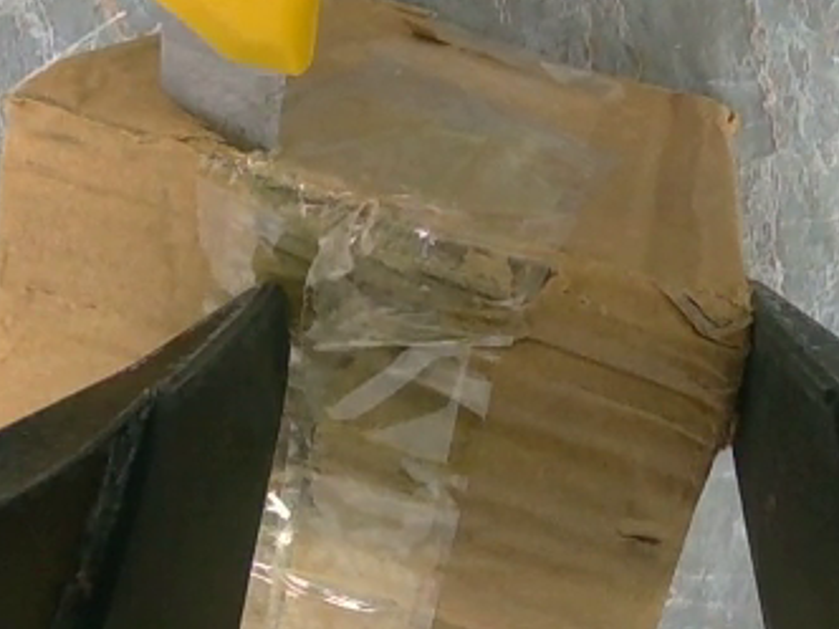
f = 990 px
**Question:** Euclidean distance, fingertips → the box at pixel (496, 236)? In meters, please. Return JSON.
**Answer:** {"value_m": 0.022}

